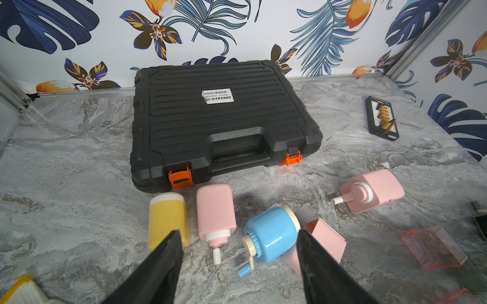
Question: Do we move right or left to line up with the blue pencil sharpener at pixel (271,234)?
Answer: Right, no doubt.

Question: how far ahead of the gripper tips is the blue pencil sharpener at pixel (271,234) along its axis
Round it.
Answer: 0.09m or so.

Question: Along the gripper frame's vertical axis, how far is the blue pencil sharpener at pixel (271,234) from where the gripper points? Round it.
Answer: It's 0.12m down.

